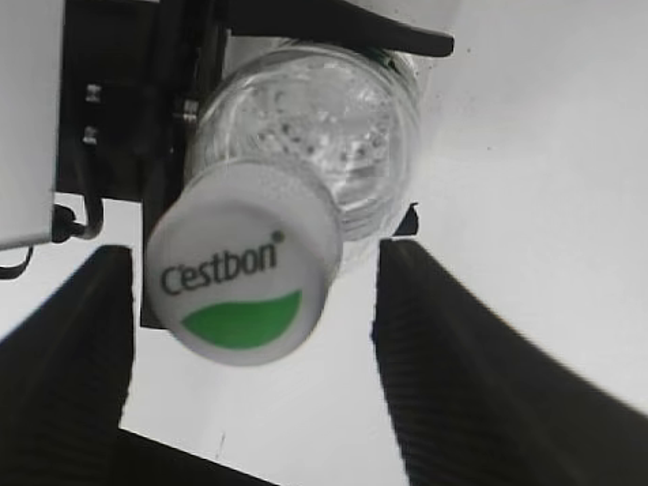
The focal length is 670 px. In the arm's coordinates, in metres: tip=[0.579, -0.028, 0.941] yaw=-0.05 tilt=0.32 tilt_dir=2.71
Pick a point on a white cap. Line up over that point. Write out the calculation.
White cap: at (244, 257)
Going straight down, the gripper lands at: (255, 291)
Error right in the image: about 0.001 m
Error up in the image: about 0.012 m
Image right, in the arm's axes = (cos(yaw), sin(yaw)) = (cos(-0.05), sin(-0.05)) = (0.999, -0.050)
Image up, in the arm's axes = (-sin(yaw), cos(yaw)) = (0.050, 0.999)
Move = error right * image right + error up * image up = 0.001 * (0.999, -0.050) + 0.012 * (0.050, 0.999) = (0.002, 0.012) m
New position = tip + move = (0.579, -0.028) + (0.002, 0.012) = (0.581, -0.016) m
Length of the move = sqrt(0.002^2 + 0.012^2) = 0.012 m
Lined up already (within 0.02 m)? 0.012 < 0.02, so yes
